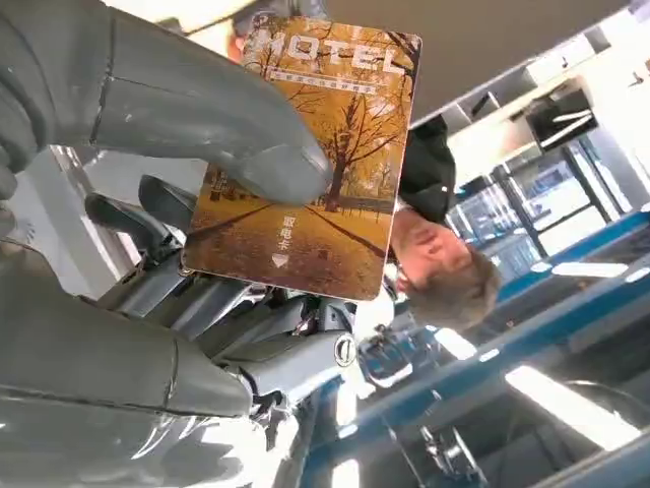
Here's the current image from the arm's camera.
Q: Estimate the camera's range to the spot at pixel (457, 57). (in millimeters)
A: It's about 399 millimetres away.
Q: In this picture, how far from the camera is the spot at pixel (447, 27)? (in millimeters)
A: It's roughly 408 millimetres from the lens.
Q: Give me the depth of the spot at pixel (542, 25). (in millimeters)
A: Roughly 393 millimetres from the viewpoint.
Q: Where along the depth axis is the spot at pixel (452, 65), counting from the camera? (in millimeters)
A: The spot at pixel (452, 65) sits about 398 millimetres away.
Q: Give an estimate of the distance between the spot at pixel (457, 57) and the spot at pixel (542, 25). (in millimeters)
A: Close to 79 millimetres.
